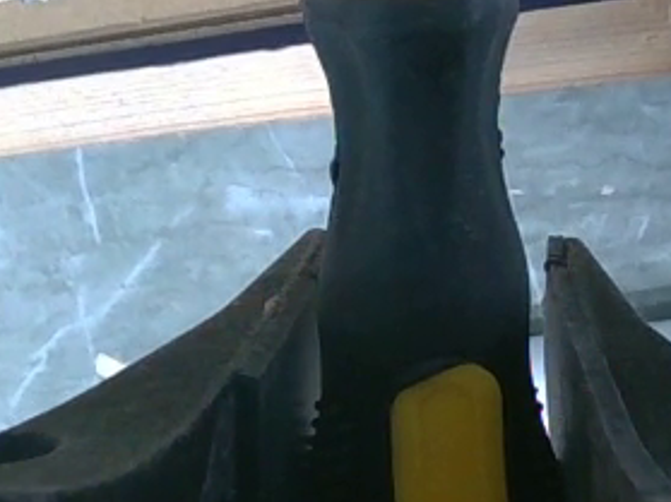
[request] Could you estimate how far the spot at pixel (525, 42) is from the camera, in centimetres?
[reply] 15.5 cm
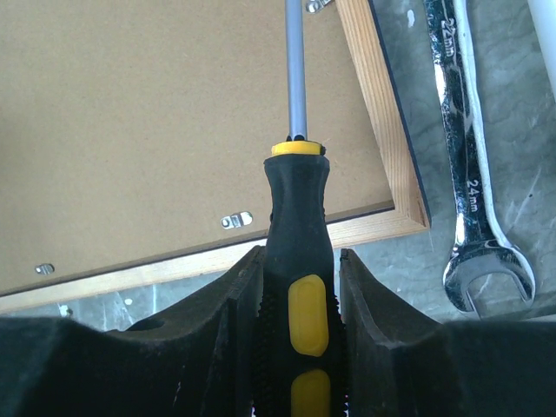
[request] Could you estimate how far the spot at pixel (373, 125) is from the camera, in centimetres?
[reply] 18.7 cm
